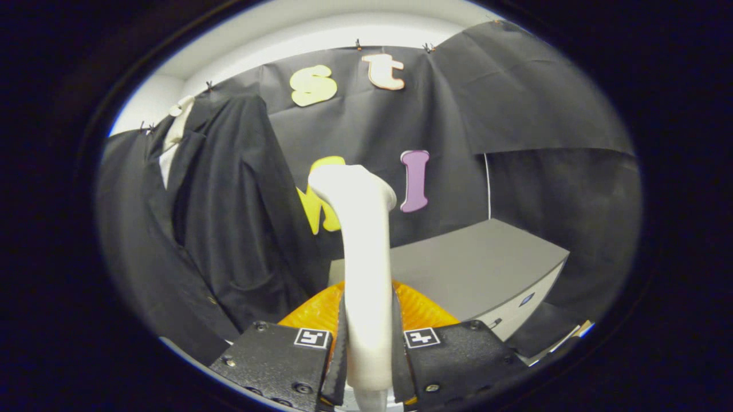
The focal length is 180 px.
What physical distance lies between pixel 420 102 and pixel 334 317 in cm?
93.0

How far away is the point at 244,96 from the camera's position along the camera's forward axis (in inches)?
8.44

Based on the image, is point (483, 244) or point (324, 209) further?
point (324, 209)

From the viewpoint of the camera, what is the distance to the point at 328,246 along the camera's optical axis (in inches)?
29.51

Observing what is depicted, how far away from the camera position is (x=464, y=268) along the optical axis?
34.4 centimetres

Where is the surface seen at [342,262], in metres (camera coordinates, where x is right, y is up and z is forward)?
(-0.080, -0.170, 0.483)

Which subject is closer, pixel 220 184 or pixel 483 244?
pixel 220 184

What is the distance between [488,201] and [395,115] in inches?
26.72

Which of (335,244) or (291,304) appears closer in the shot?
(291,304)

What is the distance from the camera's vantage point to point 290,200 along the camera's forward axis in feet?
0.923

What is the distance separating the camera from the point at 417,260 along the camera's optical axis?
422mm

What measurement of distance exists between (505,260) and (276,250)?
45.8 centimetres

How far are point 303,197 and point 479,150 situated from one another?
2.618 feet

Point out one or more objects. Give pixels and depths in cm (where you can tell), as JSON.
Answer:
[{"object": "dark jacket", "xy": [217, 229], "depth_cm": 21.3}, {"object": "white collar", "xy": [174, 134]}, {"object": "grey-topped cabinet", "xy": [469, 269], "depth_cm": 33.1}, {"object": "white garment steamer", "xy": [364, 252]}]

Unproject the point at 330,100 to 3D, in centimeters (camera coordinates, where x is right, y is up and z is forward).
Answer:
(-17.6, 53.1, 64.1)

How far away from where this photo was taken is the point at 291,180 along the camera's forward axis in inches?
11.67

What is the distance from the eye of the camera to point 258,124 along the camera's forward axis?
23.3 cm

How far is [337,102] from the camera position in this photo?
650 mm
